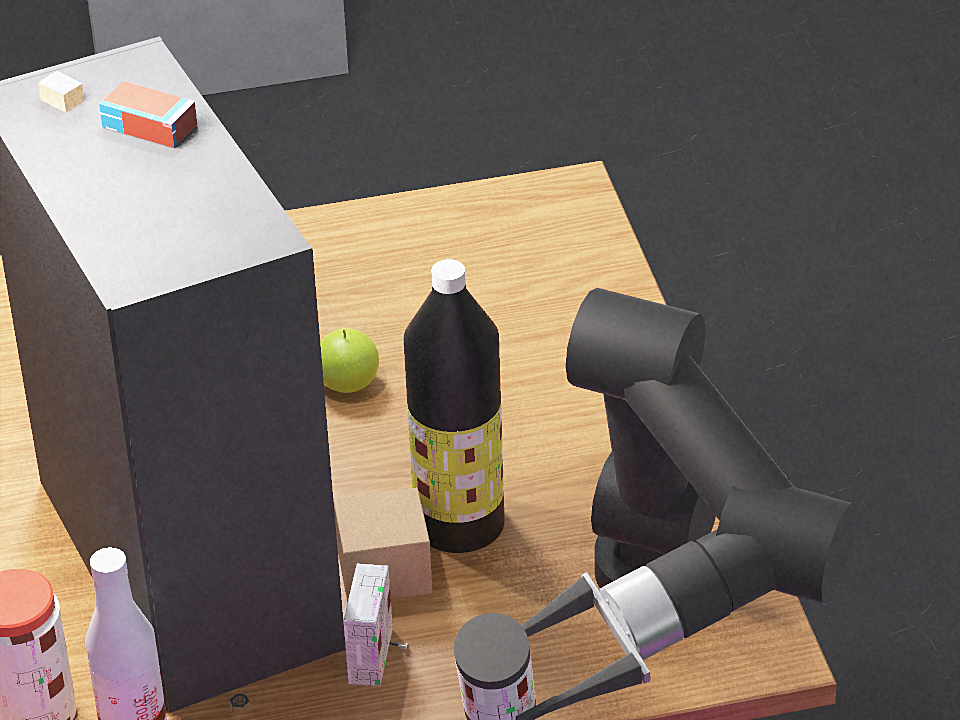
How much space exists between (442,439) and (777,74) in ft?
6.934

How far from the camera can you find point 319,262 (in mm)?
3073

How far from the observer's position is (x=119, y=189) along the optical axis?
94.22 inches

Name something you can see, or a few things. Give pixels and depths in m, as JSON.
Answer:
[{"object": "block", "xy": [61, 91], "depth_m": 2.474}, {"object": "bottle", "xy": [121, 647], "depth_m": 2.424}]

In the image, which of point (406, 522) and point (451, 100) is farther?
point (451, 100)

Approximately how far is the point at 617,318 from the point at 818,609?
1.342 meters

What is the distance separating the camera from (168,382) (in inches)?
92.08

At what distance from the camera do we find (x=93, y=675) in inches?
96.69

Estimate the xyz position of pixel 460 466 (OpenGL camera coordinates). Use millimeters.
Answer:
(-18, -100, -2647)

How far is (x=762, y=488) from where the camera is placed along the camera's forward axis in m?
2.355

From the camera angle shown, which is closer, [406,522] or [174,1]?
[406,522]

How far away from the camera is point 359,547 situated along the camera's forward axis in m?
2.630

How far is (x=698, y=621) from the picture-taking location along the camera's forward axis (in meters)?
2.329

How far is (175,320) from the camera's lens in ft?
7.557

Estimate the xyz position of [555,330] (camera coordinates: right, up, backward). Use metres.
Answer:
(0.079, 0.031, -2.973)

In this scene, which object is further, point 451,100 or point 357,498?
point 451,100

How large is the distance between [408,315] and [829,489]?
1030mm

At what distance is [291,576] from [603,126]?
2.082 meters
